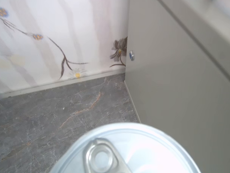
Q: Tell me the distance from the viewpoint to the surface at 175,51. Round it. Write numbers in words.
A: seventeen centimetres
Q: Straight-line distance, the surface at 38,169 to the surface at 194,111? Round it. Write numbers in words.
A: forty-two centimetres
Q: Let me know the depth of the surface at 104,41. Round it. Write numbers in words.
A: forty-seven centimetres
Q: Now find how far the surface at 104,41 is from the surface at 5,132. Round it. Write numbers in words.
A: forty-two centimetres
Q: what's the real distance the surface at 175,51 to the surface at 180,17
Round it. Write numbers in words.
A: four centimetres
